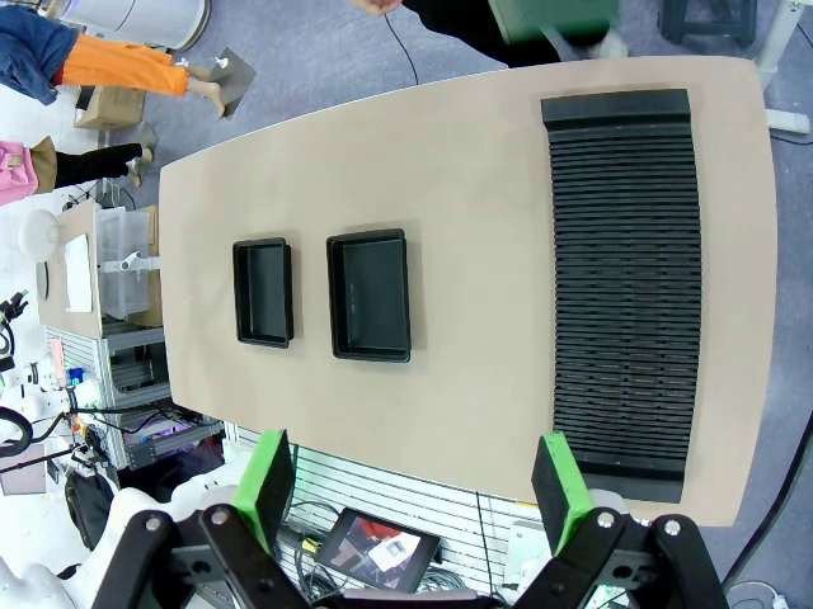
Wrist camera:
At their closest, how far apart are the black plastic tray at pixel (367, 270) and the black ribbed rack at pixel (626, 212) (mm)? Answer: about 208 mm
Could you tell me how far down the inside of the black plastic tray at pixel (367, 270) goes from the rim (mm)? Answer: about 28 mm
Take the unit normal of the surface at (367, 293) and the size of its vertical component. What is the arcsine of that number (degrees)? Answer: about 89°
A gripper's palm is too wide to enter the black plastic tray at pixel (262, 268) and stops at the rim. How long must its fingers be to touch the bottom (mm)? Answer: about 27 mm
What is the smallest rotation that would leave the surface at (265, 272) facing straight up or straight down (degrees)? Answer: about 0°
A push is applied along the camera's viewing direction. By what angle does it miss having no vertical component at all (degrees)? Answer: about 59°
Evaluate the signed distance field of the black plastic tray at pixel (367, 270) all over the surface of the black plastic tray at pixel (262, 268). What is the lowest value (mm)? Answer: about 90 mm
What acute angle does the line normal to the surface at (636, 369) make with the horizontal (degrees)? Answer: about 89°
